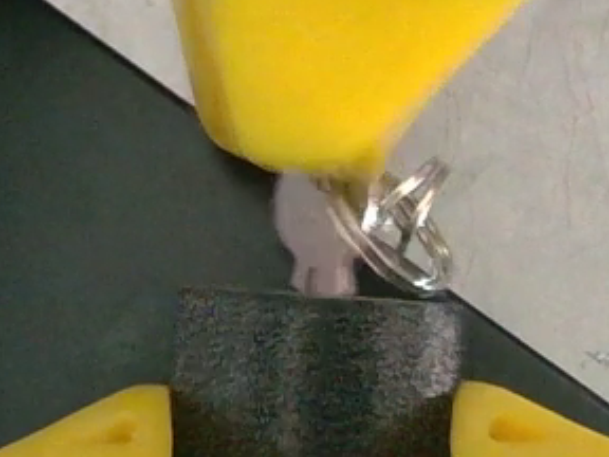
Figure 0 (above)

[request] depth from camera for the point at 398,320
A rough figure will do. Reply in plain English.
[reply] 9cm or so.
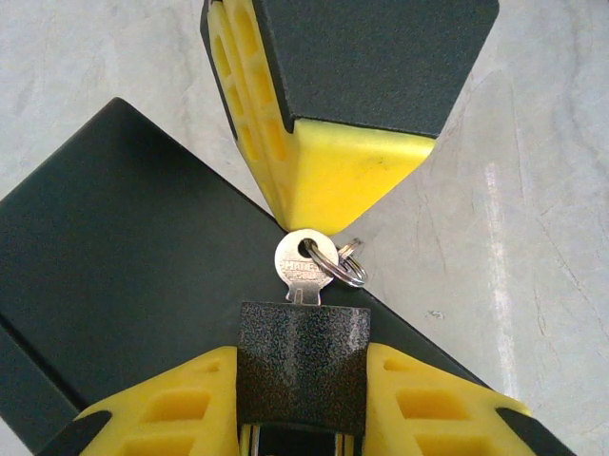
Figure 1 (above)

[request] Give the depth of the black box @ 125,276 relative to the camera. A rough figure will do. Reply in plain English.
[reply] Around 10cm.
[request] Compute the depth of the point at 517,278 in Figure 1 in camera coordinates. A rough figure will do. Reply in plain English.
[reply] 27cm or so.
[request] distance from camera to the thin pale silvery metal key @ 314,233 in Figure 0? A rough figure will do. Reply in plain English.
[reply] Depth: 10cm.
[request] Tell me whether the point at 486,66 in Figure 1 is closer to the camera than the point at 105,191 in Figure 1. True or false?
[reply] False
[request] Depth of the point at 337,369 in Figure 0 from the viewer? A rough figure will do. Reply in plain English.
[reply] Maybe 9cm.
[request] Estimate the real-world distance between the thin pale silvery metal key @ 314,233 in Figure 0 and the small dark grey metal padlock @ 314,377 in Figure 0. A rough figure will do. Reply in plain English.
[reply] That's roughly 2cm.
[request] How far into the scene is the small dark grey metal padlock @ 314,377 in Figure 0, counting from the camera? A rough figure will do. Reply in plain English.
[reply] It's roughly 9cm from the lens.
